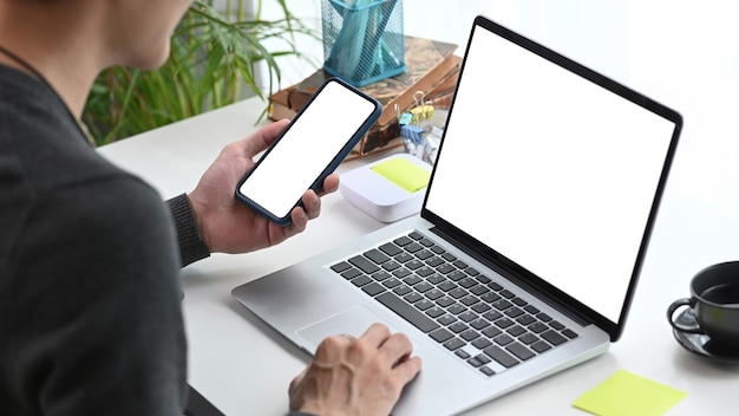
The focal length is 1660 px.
The distance between the camera and the laptop keyboard comes out to 1.5 metres.
The image puts the laptop key at column 407, row 312 at a depth of 1.5 metres.
From the viewpoint of this photo, the smartphone is 1.7 metres away.
The straight-line distance between pixel column 352, row 313 and the smartphone at column 308, row 149 is 0.2 metres.
